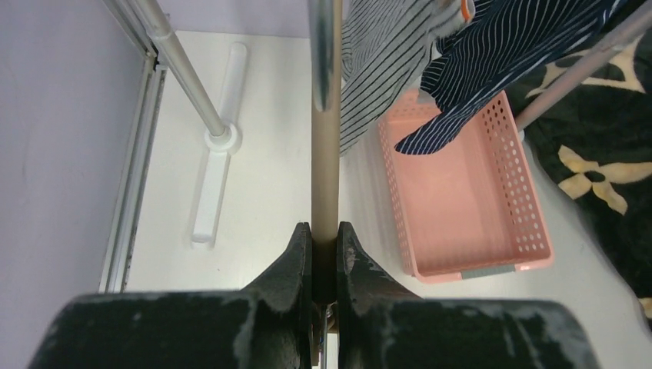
Prompt: Where along the depth axis is pixel [230, 148], counting from the camera? In cm, please. Reply in plain English.
Response: The camera sees pixel [230, 148] at a depth of 54.7 centimeters.

Prompt: Where along the depth axis is pixel [274, 197], counting from the camera? In cm, please. Reply in plain English.
Response: The camera sees pixel [274, 197] at a depth of 54.9 centimeters.

Prompt: Where along the depth axis is pixel [586, 64], counting from the camera? In cm, please. Reply in plain English.
Response: The camera sees pixel [586, 64] at a depth of 39.5 centimeters.

Prompt: Where along the depth axis is pixel [117, 314], counting from the camera? In cm, please. Reply in plain English.
Response: The camera sees pixel [117, 314] at a depth of 3.3 centimeters.

Prompt: Where along the depth axis is pixel [614, 146], counting from the camera? In cm, please. Reply in plain English.
Response: The camera sees pixel [614, 146] at a depth of 47.5 centimeters.

